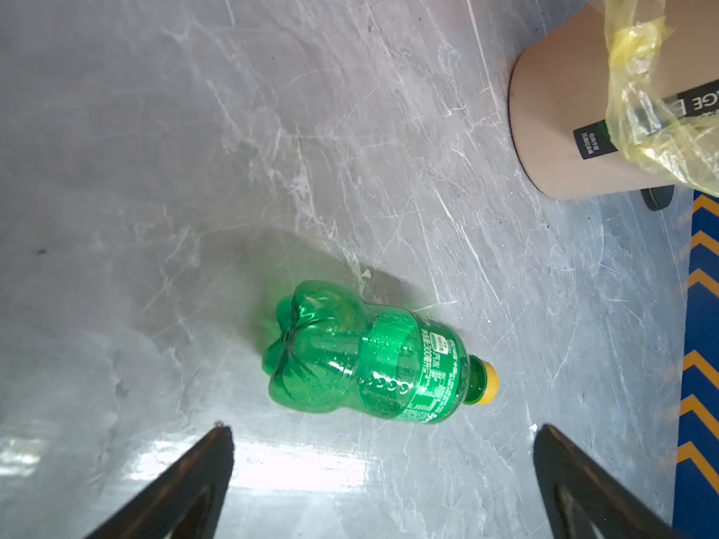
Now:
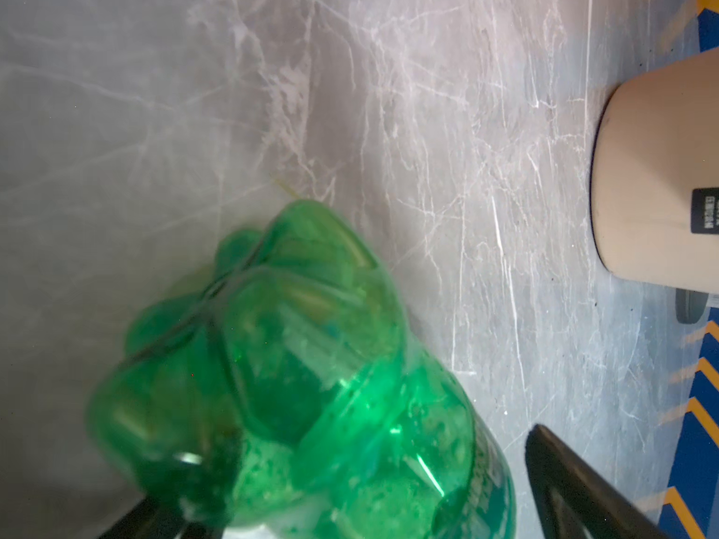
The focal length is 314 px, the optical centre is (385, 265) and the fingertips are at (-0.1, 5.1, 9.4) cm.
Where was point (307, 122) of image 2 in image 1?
[312, 199]
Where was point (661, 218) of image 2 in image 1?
[563, 155]
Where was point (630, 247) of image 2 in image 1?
[554, 179]
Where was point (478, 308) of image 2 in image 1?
[446, 260]
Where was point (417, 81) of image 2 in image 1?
[363, 145]
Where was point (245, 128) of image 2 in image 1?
[286, 216]
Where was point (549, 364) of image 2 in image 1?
[517, 280]
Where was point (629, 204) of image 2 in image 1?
[540, 151]
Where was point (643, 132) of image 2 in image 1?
[536, 97]
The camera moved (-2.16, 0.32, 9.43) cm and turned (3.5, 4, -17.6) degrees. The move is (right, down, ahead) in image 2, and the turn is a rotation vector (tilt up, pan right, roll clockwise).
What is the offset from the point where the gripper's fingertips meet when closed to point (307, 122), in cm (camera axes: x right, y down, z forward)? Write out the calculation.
In image 1: (312, 199)
Lens distortion: small
Corrected for the turn = (312, 199) rotated by (-3.5, -4, 17.6) degrees = (311, 195)
Disparity in y = 195 − 122 = 73 px
Pixels from centre = 195 − 265 = -70 px
Depth = (focal length × move down − pixels from centre × move ahead) / disparity = (314 × 0.32 − (-70) × 9.43) / 73 = (100.48 − (-660.1)) / 73 = 760.58 / 73 = 10.4 cm
Right of the camera ≈ -2.6 cm
Down from the camera ≈ -4.4 cm
From the fingertips = (right, down, depth) − fingertips = (-2.6, -4.4, 10.4) − (-0.1, 5.1, 9.4) = (-2.5, -9.5, 1.0) cm
Between the fingers? no
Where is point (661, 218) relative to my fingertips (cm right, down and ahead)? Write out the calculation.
In image 1: (563, 155)
Lens distortion: small
Corrected for the turn = (563, 155) rotated by (-3.5, -4, 17.6) degrees = (554, 232)
Disparity in x = 554 − 661 = -107 px
Pixels from centre = 554 − 385 = 169 px
Depth = (focal length × move right − pixels from centre × move ahead) / disparity = (314 × (-2.16) − 169 × 9.43) / (-107) = (-678.24 − 1593.67) / (-107) = -2271.91 / (-107) = 21.2 cm
Right of the camera ≈ 18.7 cm
Down from the camera ≈ -2.9 cm
From the fingertips = (right, down, depth) − fingertips = (18.7, -2.9, 21.2) − (-0.1, 5.1, 9.4) = (18.8, -8.0, 11.8) cm
Between the fingers? no
